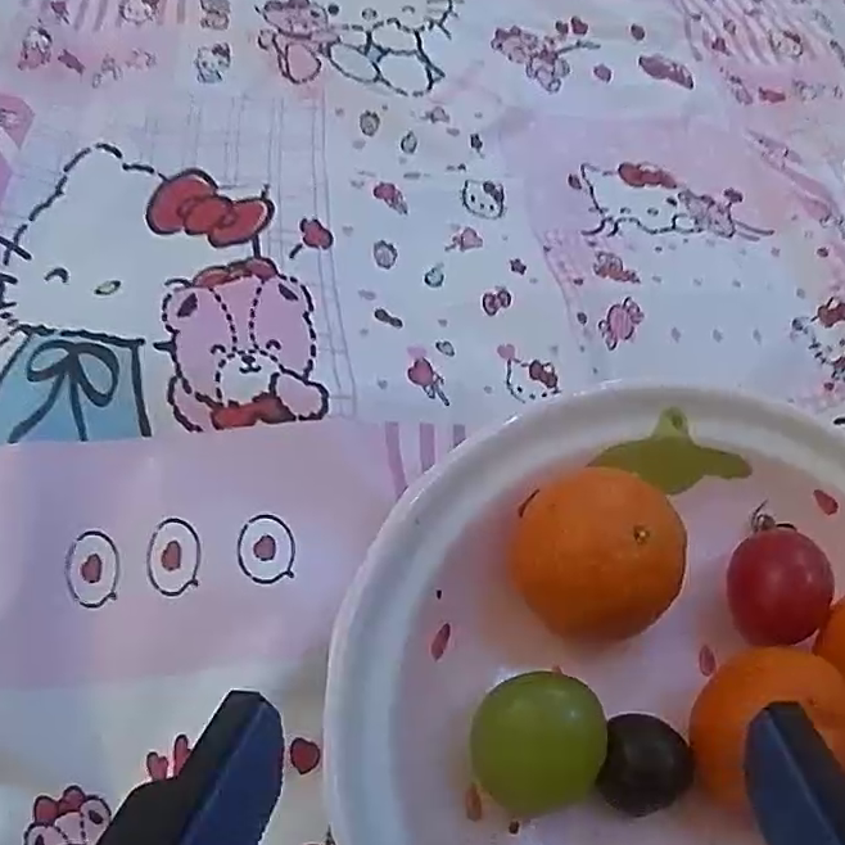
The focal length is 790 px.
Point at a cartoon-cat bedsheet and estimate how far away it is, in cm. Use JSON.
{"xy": [120, 398], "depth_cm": 18.5}
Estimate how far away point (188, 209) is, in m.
0.232
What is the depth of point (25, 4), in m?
0.241
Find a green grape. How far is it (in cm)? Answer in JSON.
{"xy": [537, 742], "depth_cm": 16.8}
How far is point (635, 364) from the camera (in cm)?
23.5
